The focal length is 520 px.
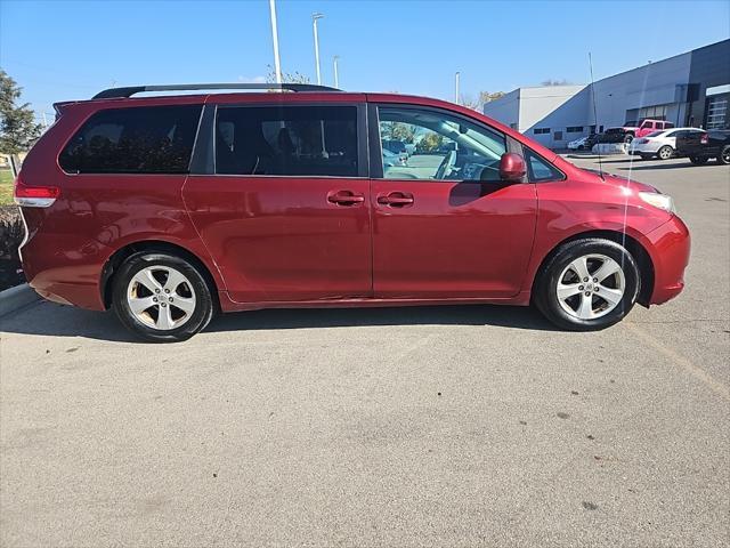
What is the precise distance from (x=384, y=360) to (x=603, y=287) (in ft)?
6.12

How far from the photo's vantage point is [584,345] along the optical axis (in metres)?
3.94

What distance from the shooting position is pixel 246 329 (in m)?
4.44

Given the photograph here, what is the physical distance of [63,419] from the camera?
3150 millimetres

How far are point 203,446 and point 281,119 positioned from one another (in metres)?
2.40

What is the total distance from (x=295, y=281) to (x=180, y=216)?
100 cm

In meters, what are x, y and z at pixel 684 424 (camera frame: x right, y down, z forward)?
(1.78, 0.83, 2.88)

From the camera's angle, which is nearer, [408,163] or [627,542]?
[627,542]

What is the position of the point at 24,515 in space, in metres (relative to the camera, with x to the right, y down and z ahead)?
(-1.57, 1.12, 2.39)

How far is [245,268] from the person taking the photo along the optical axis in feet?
13.3

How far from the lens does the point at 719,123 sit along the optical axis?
35562 mm

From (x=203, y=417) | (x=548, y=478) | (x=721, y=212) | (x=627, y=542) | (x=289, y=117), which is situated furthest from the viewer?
(x=721, y=212)

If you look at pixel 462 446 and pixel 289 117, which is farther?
pixel 289 117

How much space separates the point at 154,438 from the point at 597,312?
3.35 meters

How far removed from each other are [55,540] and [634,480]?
2.63 m

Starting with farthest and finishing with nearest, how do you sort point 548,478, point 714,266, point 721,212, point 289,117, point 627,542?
point 721,212
point 714,266
point 289,117
point 548,478
point 627,542

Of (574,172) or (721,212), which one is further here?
(721,212)

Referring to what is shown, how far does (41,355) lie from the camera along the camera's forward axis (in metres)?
4.06

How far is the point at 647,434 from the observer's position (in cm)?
280

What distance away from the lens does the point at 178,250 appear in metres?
4.07

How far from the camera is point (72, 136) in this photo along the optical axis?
13.2 feet

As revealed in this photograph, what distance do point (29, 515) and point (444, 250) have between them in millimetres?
2973

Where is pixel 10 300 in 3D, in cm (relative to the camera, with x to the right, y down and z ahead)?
(-345, 26, 505)
